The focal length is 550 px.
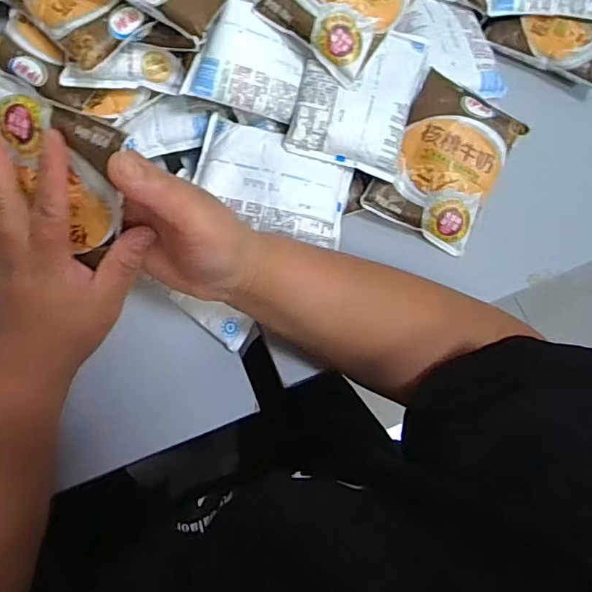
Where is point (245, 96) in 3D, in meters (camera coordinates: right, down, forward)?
(-0.040, -0.159, 0.430)

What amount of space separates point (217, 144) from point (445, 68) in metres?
0.205

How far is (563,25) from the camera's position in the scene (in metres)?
0.507

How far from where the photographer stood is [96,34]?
0.389 meters

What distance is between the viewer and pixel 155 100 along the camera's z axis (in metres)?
0.456

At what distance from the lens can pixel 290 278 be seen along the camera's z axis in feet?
1.186

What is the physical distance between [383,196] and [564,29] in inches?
9.25

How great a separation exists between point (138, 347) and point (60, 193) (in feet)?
0.480

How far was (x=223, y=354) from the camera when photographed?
43.7 centimetres

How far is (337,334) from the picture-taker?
0.382 m

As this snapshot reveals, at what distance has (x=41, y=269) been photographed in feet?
1.094

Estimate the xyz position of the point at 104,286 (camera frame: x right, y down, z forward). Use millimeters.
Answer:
(-125, -6, 351)

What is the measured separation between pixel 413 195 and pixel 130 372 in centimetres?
27.2

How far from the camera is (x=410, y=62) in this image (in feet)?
1.501

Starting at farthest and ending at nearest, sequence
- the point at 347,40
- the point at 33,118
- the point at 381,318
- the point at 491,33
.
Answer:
1. the point at 491,33
2. the point at 347,40
3. the point at 381,318
4. the point at 33,118

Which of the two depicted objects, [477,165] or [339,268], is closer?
[339,268]

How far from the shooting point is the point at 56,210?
1.073 ft

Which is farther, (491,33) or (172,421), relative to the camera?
(491,33)

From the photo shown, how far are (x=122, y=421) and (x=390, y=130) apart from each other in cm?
31.1

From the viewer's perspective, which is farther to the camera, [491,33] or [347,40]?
[491,33]

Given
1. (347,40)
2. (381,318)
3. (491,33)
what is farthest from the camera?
(491,33)

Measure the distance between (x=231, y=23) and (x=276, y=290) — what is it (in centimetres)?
21.9

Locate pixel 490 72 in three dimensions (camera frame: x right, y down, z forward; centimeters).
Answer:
(16.8, -19.4, 48.2)
